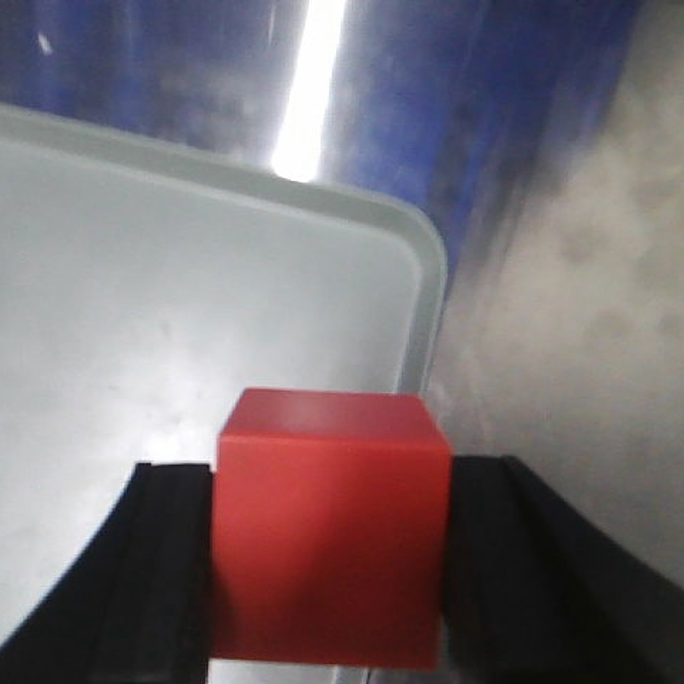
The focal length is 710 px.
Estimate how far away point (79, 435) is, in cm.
30.8
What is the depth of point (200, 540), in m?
0.098
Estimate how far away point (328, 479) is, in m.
0.103
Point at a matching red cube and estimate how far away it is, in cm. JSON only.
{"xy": [332, 520], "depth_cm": 10.4}
